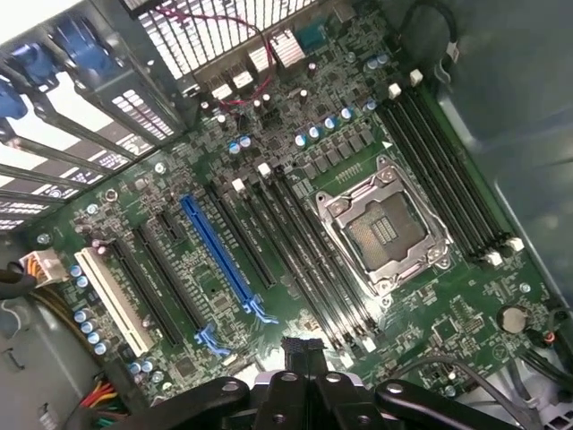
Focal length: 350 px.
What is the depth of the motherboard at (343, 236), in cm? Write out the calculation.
True size ≈ 30.6 cm
Edge pixels: (132, 376), (466, 155)
Size in pixels = √((466 - 132)² + (376 - 155)²) = 400 px
Distance = focal length × true size / size in pixels = 350 × 30.6 / 400 = 26.8 cm
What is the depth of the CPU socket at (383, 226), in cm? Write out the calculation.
True size ≈ 8.3 cm
Edge pixels: (357, 184), (415, 275)
Size in pixels = √((415 - 357)² + (275 - 184)²) = 108 px
Distance = focal length × true size / size in pixels = 350 × 8.3 / 108 = 26.9 cm
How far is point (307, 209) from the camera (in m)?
0.270
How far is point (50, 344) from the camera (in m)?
0.233
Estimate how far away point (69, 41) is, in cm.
14.2
